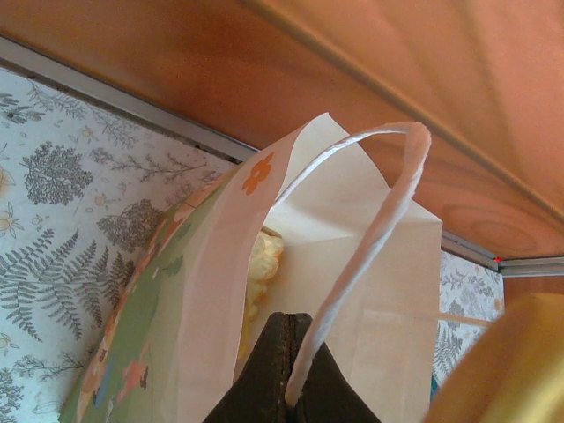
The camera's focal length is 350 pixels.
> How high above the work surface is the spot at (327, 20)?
Its height is 0.205 m.
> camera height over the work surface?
The camera is at 0.381 m.
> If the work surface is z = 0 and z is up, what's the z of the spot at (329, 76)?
It's 0.158 m up.
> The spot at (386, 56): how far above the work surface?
It's 0.213 m up.
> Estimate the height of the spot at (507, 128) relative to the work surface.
Its height is 0.236 m.
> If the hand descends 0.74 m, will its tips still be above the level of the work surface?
no
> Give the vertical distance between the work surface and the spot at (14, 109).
It's 0.000 m up.
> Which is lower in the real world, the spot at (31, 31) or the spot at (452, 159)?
The spot at (31, 31) is lower.
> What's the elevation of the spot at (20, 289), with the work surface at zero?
It's 0.000 m up.
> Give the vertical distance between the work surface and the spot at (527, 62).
Its height is 0.291 m.
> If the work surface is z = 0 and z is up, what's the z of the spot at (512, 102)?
Its height is 0.259 m.
